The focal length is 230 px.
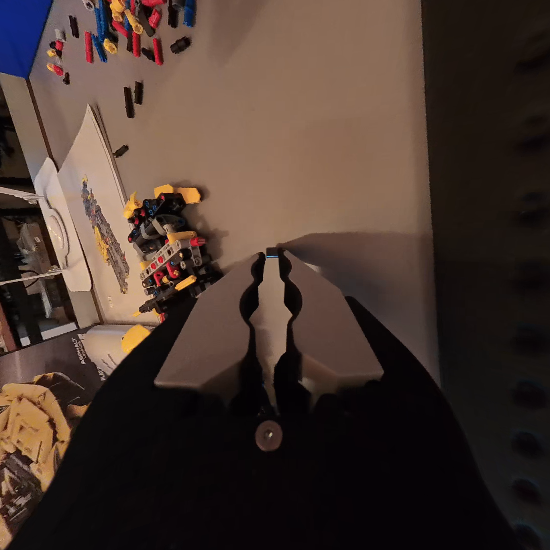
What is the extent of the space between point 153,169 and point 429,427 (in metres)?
0.262

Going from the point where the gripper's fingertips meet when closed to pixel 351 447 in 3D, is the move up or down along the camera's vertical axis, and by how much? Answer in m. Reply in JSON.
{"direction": "down", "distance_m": 0.050}

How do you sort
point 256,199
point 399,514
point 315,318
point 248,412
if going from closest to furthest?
point 399,514 → point 315,318 → point 256,199 → point 248,412

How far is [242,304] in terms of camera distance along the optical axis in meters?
0.091

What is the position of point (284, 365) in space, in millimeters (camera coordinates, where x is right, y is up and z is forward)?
(7, -68, 175)

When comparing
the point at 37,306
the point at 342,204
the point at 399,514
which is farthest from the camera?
the point at 37,306

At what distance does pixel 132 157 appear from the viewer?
0.775ft

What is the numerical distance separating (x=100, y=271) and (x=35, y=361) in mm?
176

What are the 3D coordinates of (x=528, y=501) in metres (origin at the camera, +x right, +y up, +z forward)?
(0.099, -0.089, 0.091)

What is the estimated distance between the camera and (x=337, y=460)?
1.81 inches

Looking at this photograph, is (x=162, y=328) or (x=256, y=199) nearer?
(x=162, y=328)

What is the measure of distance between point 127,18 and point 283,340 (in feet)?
0.934

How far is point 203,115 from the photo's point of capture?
0.553ft

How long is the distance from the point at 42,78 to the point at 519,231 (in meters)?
0.538

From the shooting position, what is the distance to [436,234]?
0.098 m

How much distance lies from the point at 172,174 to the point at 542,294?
241 millimetres

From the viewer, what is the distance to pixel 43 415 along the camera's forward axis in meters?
0.354

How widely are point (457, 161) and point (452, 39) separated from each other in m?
0.039

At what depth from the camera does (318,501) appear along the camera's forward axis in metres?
0.041

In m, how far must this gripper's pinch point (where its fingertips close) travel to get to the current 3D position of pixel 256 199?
0.040

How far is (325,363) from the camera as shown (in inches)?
2.71

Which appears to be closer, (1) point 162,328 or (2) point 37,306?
(1) point 162,328

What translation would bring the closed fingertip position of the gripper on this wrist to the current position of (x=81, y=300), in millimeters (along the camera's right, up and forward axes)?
(-391, -66, 315)

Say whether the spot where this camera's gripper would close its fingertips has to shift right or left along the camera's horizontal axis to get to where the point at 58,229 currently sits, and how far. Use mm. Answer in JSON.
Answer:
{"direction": "left", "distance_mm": 383}

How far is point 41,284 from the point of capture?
112.02 inches

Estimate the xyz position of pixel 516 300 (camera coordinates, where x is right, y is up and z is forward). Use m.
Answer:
(0.083, -0.009, 0.080)

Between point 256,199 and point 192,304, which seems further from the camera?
point 256,199
